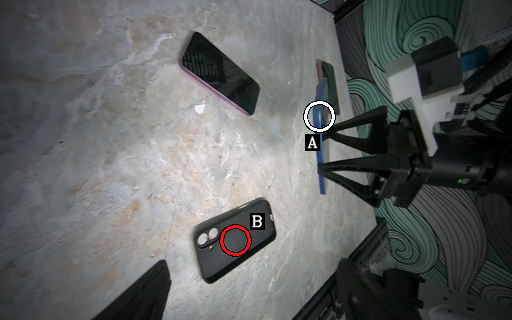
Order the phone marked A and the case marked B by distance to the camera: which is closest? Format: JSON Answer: {"value": "phone"}
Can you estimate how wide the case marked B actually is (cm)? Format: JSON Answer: {"value_cm": 8.4}
